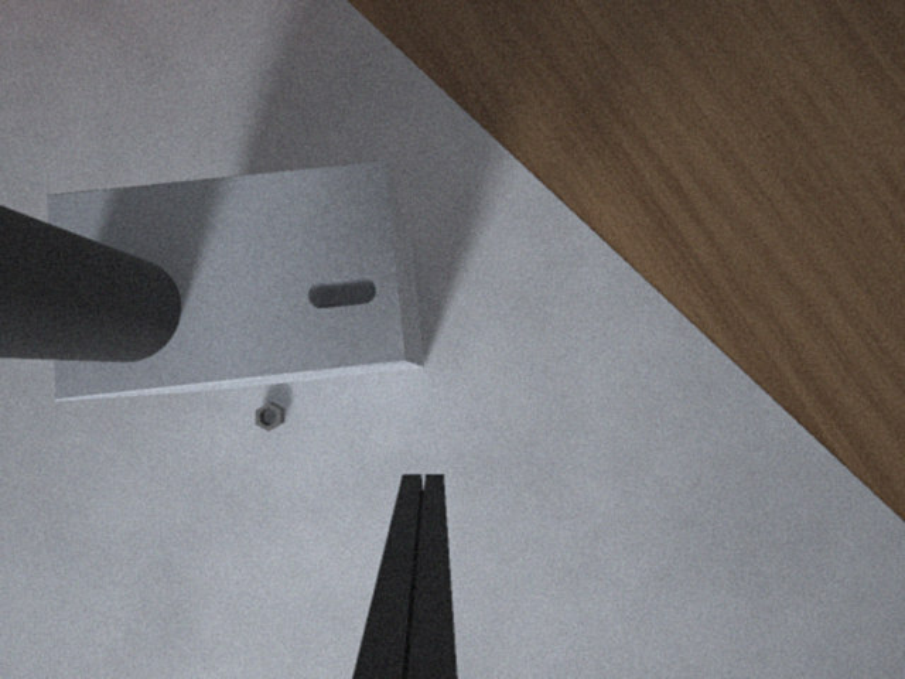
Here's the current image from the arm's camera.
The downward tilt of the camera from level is 85 degrees.
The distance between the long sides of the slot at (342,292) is 6 millimeters.
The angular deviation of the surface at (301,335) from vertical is 90 degrees.
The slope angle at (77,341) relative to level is 90 degrees.
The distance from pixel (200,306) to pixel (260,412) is 78 millimeters.
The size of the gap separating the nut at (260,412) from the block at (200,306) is 7 millimeters.
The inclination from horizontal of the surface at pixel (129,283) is 90 degrees.
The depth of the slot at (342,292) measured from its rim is 9 millimeters.
